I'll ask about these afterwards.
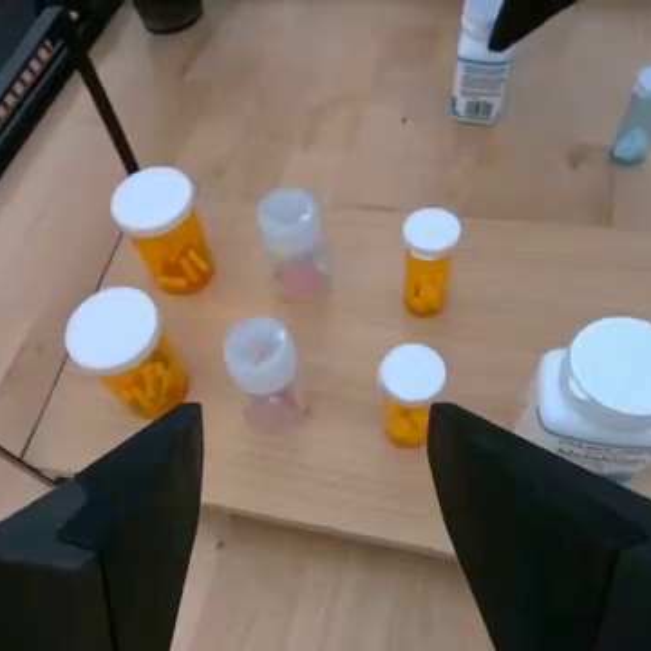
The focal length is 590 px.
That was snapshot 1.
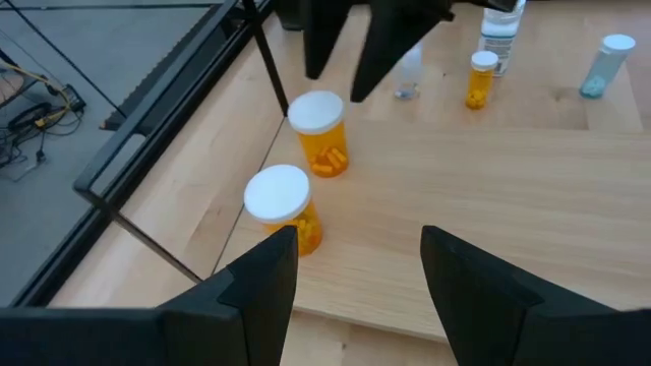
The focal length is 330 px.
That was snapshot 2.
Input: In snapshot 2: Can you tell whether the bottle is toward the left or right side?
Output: right
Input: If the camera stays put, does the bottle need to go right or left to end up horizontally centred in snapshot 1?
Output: left
